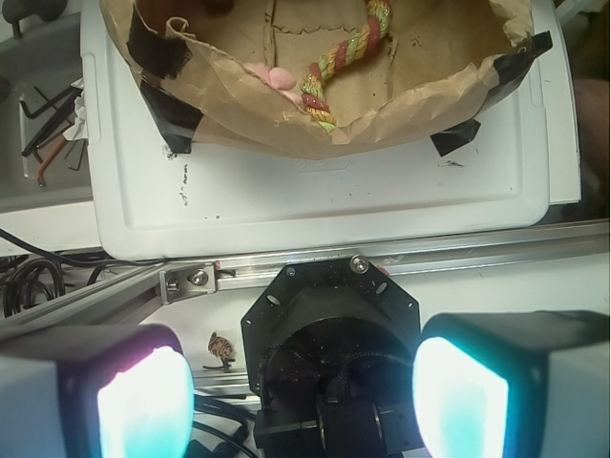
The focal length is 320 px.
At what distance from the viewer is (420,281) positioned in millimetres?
292

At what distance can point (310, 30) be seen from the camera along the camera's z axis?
0.250 m

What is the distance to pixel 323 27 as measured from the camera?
0.817 feet

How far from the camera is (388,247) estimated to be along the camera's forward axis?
280 millimetres

